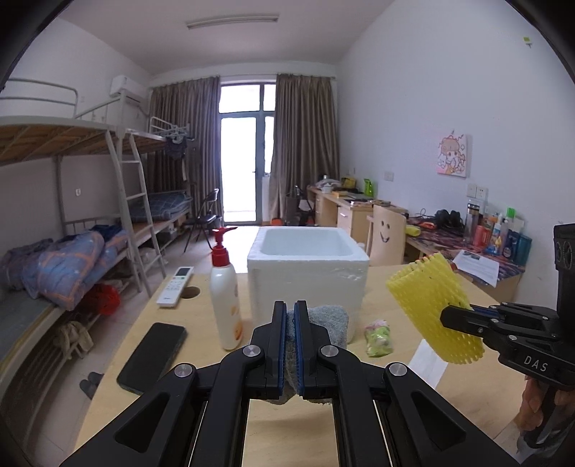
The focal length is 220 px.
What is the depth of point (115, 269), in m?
1.819
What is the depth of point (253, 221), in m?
3.886
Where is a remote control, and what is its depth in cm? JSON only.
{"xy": [168, 299], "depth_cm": 43.6}
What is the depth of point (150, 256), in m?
1.954
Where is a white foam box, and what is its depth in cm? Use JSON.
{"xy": [318, 266], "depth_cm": 29.7}
